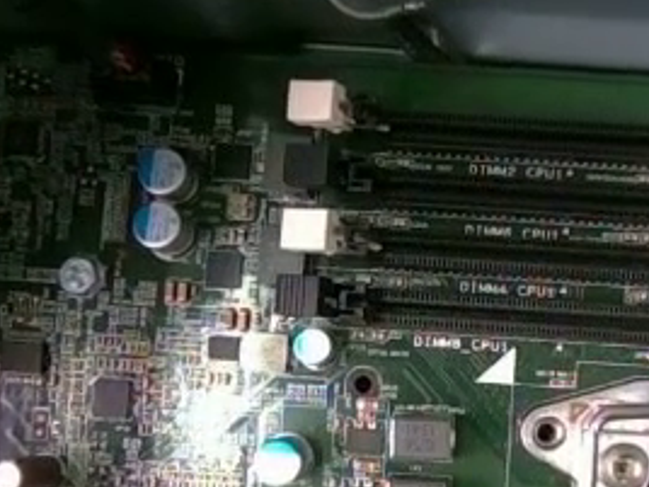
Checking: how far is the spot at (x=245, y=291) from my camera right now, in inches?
6.7 inches.
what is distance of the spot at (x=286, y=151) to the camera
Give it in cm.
15.5 centimeters.
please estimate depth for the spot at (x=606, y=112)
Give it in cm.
16.5 centimeters.
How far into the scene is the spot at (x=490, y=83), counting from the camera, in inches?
6.7 inches.
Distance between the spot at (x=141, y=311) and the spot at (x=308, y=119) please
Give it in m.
0.046 meters.
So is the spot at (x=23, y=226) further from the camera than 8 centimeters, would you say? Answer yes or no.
Yes.
